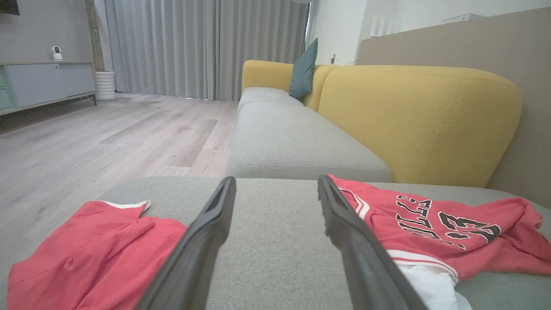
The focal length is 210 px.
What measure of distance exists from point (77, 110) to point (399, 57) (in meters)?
3.017

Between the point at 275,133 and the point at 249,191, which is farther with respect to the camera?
the point at 275,133

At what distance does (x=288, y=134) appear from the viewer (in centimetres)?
83.0

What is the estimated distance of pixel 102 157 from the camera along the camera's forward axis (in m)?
1.275

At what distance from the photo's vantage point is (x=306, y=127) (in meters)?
0.963

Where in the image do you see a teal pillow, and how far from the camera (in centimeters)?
[304, 71], 180.9 centimeters

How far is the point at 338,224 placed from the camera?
0.076m

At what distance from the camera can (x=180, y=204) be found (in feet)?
1.195

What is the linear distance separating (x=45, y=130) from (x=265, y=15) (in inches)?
121.09

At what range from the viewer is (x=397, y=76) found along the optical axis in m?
0.819

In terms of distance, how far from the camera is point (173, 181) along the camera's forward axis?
44.8cm

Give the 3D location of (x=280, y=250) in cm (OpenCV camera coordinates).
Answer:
(0.7, 11.7, 28.4)

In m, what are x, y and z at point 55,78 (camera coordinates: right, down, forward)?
(-2.029, -0.797, 1.829)

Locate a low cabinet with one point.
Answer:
(43,81)

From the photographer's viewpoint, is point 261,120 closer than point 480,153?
No

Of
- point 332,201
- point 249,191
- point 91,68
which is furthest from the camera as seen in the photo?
point 91,68

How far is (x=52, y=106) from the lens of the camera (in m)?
2.237

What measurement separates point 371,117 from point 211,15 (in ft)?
10.746

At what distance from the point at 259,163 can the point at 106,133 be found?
1.674 m

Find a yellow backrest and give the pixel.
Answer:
[413,120]
